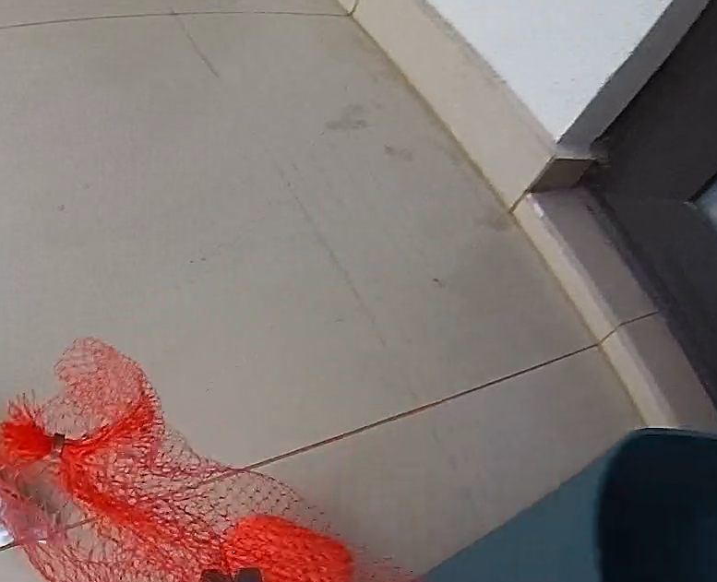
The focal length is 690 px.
Q: Point to the tiled floor, then give the depth in centimeters.
A: (13,174), 57.7 cm
Q: If you measured from the camera, would the spot at (155,396) or the spot at (364,337) be closer?
A: the spot at (155,396)
